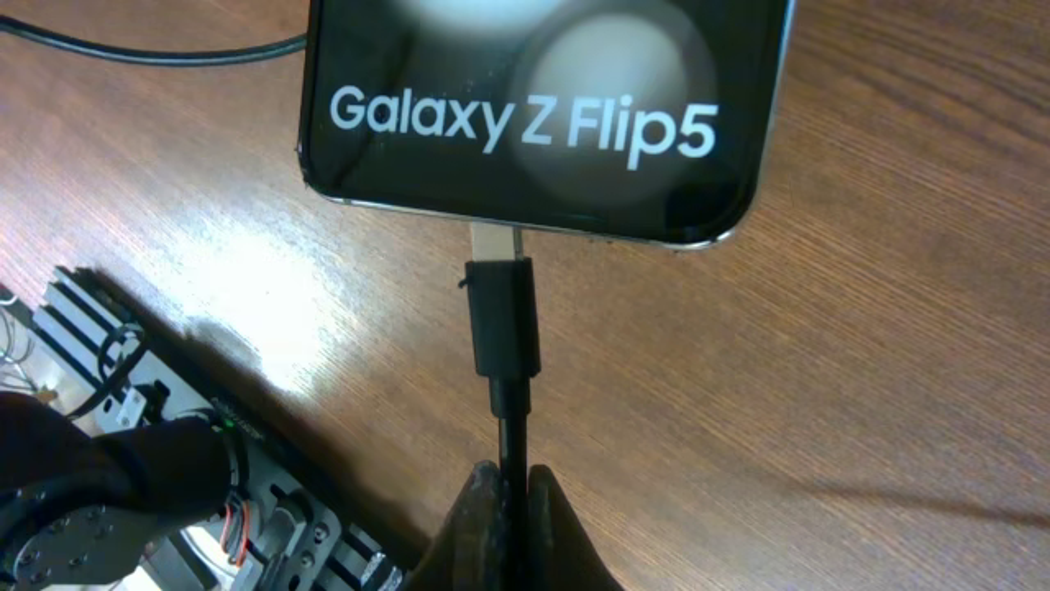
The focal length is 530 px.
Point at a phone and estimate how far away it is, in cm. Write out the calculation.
Position in the image: (566, 115)
Edges: (301, 123), (770, 123)
Size in pixels = 770 − 301 = 469 px
Actual size ≈ 6.9 cm
Depth = focal length × actual size ÷ size in pixels = 530 × 6.9 ÷ 469 = 7.8 cm
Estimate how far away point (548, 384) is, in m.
0.29
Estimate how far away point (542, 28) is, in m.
0.07
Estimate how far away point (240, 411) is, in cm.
34.5
